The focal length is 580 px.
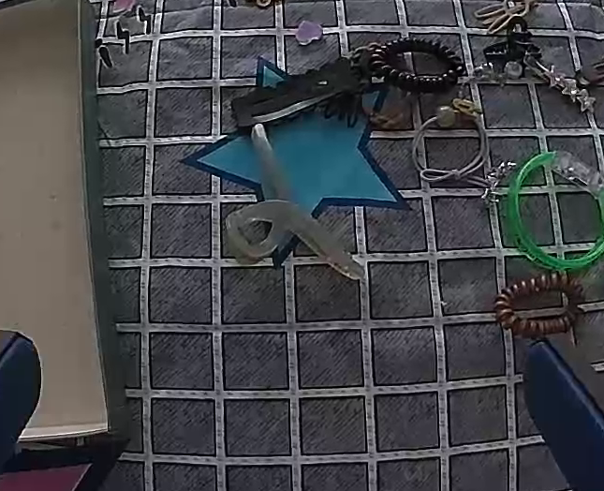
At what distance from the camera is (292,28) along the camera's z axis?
1.235ft

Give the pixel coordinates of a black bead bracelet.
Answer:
(418,66)

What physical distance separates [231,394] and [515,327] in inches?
6.78

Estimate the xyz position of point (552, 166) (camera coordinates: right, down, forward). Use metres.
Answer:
(0.166, -0.048, 0.354)

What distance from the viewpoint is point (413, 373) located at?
329mm

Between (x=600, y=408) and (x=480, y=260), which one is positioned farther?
(x=480, y=260)

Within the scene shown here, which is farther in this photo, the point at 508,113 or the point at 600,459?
the point at 508,113

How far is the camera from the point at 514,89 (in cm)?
36.7

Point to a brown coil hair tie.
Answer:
(540, 305)

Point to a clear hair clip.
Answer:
(287, 217)

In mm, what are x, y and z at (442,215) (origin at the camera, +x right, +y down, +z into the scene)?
(86, -18, 348)

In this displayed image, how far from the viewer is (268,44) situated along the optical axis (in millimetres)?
373

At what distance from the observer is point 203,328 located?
0.33m

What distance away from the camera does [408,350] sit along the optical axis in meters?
0.33

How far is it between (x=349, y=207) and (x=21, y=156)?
0.719ft

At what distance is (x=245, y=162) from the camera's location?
35.5cm

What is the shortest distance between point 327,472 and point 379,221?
0.500ft

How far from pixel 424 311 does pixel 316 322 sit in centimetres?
6.4

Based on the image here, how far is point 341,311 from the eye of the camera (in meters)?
0.34

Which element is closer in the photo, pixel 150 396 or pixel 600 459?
pixel 600 459

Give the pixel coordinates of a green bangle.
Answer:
(564,212)

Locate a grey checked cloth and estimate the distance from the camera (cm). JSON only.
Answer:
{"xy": [365, 466], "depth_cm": 31.8}
